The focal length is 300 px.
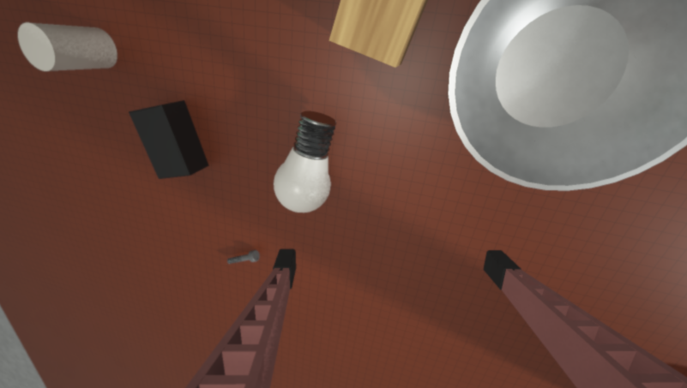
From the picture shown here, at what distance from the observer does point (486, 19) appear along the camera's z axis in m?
0.16

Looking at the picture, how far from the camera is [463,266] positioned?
249mm

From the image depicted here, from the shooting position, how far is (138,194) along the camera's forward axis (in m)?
0.31

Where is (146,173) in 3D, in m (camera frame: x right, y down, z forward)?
(-0.193, -0.020, 0.292)

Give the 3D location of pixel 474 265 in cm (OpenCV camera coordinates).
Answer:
(10.7, 5.8, 24.6)

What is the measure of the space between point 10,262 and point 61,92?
0.33m

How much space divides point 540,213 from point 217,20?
0.884 feet

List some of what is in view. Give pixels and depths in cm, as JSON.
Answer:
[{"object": "bowl", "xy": [579, 82], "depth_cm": 17.5}, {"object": "bolt", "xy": [245, 257], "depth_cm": 29.5}, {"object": "block", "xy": [379, 20], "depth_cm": 15.2}, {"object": "bulb", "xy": [306, 165], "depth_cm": 20.6}, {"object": "cylinder", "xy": [66, 47], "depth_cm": 20.9}]

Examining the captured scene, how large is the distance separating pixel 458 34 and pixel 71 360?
0.74 meters

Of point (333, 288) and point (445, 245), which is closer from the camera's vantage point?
point (445, 245)

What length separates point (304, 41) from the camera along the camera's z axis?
20.6 centimetres

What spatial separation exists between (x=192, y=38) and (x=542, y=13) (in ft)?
0.76

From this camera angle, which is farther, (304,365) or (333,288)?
(304,365)

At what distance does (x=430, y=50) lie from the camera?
190 mm

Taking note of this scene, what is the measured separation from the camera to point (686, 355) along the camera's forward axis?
234 mm

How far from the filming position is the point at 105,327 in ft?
1.44

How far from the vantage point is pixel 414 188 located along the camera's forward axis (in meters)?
0.23
